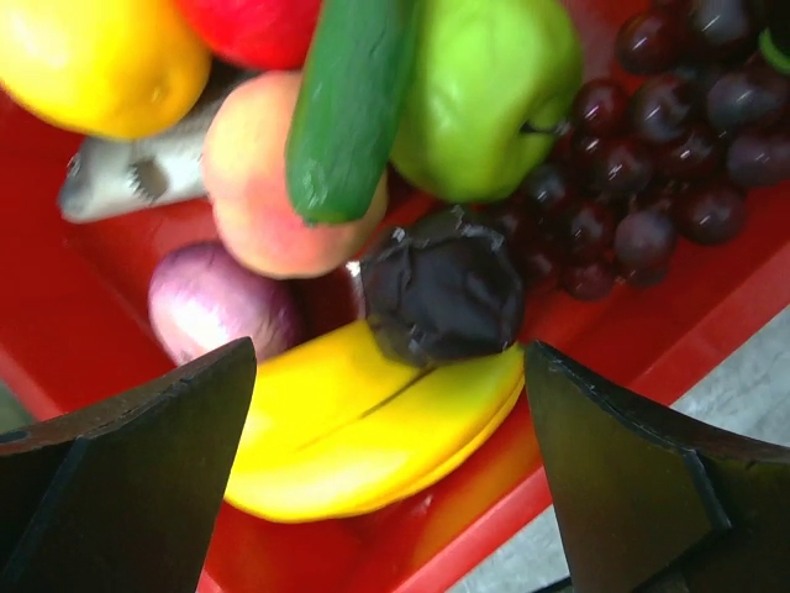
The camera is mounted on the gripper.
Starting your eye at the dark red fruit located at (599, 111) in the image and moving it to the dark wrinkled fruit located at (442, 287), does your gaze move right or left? left
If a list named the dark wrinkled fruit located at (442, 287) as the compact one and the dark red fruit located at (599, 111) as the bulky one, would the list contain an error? yes
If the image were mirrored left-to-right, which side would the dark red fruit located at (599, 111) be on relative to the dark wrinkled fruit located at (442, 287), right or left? left
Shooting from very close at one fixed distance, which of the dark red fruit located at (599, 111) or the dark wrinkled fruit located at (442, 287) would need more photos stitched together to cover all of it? the dark wrinkled fruit
